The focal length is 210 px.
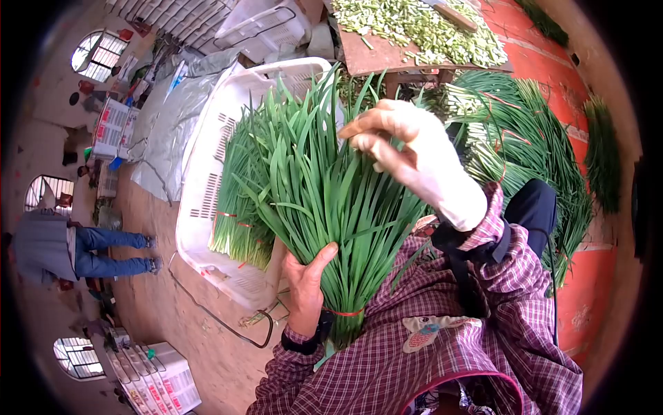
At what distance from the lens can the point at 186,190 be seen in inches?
25.15

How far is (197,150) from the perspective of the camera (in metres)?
0.639

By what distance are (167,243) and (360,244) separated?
5.294ft

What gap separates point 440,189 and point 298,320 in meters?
0.268

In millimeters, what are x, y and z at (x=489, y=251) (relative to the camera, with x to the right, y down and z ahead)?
(177, 45, 175)

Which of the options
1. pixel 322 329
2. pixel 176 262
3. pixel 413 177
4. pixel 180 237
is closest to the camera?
pixel 413 177

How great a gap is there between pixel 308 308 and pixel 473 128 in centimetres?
62.7

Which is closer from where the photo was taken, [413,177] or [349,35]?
[413,177]

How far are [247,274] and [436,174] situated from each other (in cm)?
63.8

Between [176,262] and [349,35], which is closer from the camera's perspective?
[349,35]

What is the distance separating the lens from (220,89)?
62.1cm

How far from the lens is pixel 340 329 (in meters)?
0.359

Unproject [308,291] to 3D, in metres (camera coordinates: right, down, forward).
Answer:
(-0.026, 0.120, 0.295)

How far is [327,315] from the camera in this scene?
35.2 cm

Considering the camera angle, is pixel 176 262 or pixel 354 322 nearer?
pixel 354 322

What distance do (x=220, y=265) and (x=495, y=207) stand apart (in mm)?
732

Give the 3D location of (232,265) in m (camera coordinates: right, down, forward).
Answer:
(-0.319, 0.193, 0.661)

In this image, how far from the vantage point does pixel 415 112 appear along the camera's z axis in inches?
6.87

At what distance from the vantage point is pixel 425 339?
21.1 centimetres

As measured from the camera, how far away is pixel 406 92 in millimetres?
697

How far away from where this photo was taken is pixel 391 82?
0.562 meters

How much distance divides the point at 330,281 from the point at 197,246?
62.1cm

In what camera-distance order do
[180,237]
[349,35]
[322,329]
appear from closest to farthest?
[322,329]
[349,35]
[180,237]
